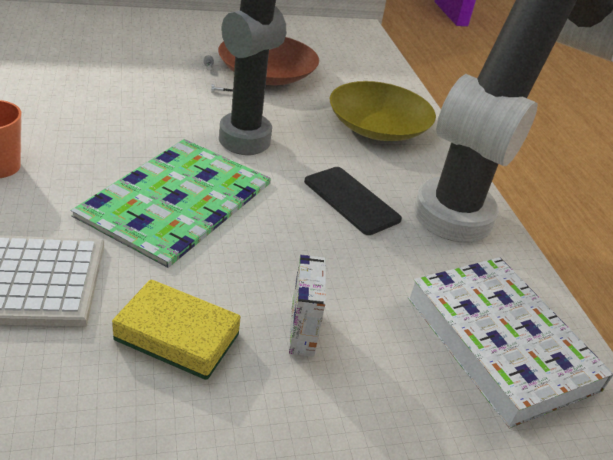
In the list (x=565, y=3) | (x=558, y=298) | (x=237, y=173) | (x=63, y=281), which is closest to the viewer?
(x=63, y=281)

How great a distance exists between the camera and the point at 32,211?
828 mm

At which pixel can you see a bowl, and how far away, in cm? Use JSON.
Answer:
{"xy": [381, 110], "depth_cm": 115.1}

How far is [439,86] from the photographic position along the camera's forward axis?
106.59 inches

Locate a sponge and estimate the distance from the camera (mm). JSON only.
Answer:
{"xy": [176, 328], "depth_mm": 672}

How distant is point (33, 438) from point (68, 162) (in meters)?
0.442

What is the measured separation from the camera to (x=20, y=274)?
2.362 ft

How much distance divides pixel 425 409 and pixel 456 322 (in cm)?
10.9

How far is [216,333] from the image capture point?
67.4 cm

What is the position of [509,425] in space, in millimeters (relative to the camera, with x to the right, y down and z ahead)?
(207, 200, 669)

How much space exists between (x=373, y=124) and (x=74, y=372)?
25.88 inches

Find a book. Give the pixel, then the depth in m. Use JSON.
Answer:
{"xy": [172, 201], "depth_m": 0.866}

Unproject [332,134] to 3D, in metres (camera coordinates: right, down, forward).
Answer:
(0.042, -0.156, 1.074)

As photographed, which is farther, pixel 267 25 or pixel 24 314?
pixel 267 25

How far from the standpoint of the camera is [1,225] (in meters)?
0.801

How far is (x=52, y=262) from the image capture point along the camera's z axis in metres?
0.740

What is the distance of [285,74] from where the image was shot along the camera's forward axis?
47.70 inches

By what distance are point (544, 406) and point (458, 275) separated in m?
0.183

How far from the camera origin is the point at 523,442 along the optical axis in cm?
65.6

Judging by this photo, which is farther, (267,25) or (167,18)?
(167,18)
